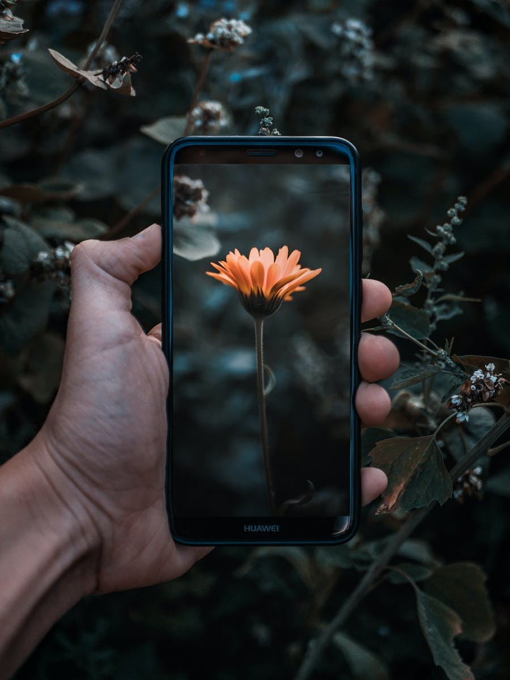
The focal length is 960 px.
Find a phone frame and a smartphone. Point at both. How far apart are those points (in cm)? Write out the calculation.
Phone frame: pixel (355, 336), depth: about 34.1 cm
Smartphone: pixel (260, 340), depth: about 36.3 cm
Gap across the image: about 3.4 cm
Depth gap = 36.3 - 34.1 = 2.2 cm
Straight-line distance = sqrt(gap across the image^2 + depth gap^2) = sqrt(3.4^2 + 2.2^2) = 4.0 cm
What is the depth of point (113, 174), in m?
0.42
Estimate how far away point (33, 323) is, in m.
0.36
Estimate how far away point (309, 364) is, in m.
0.52
